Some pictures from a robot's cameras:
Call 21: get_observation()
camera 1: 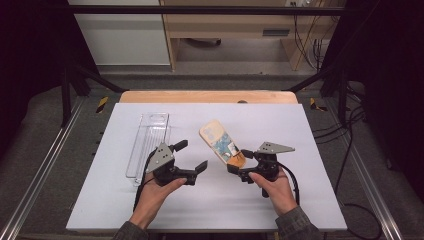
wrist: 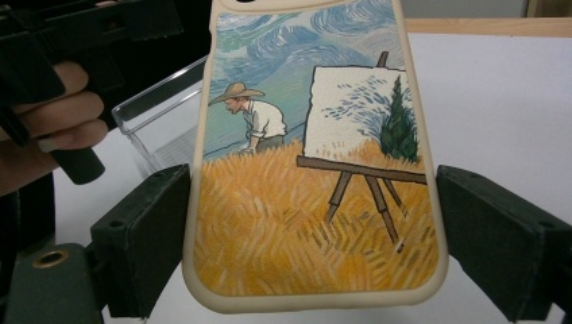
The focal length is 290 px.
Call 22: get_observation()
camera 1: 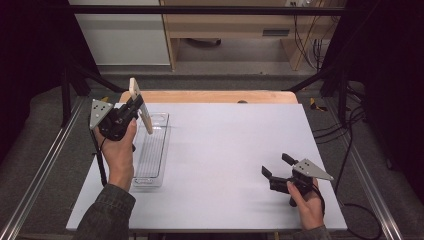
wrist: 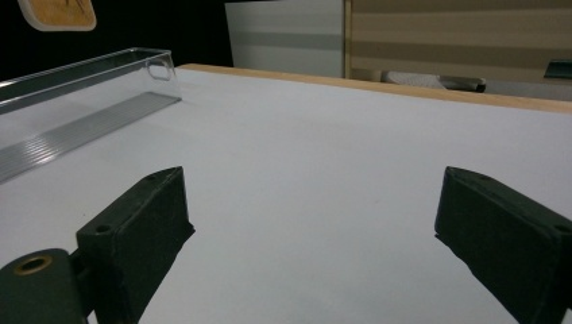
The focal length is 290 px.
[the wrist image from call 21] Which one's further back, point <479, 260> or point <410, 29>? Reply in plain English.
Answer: It's point <410, 29>.
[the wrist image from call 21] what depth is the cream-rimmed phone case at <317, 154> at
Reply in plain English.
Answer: I'd say 8.6 cm.
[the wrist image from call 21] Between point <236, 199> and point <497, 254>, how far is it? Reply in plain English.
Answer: The distance is about 6.5 cm.
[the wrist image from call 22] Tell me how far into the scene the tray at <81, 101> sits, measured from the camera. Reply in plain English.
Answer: It's roughly 35.4 cm from the lens.
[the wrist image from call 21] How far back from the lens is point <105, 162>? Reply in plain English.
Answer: Somewhere near 41.3 cm.
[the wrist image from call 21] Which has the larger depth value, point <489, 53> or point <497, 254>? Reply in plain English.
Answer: Point <489, 53>, by depth.
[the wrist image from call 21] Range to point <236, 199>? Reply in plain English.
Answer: 8.3 cm or so.
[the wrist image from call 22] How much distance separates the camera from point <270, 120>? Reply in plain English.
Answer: 36.5 cm, roughly.
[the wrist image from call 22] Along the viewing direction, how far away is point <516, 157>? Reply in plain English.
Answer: I'd estimate 25.5 cm.
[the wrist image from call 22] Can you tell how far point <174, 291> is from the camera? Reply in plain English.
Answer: Somewhere near 17.9 cm.
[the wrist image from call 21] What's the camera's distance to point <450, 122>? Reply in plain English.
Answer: About 24.9 cm.
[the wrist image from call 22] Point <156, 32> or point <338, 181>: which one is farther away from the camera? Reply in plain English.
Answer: Point <156, 32>.
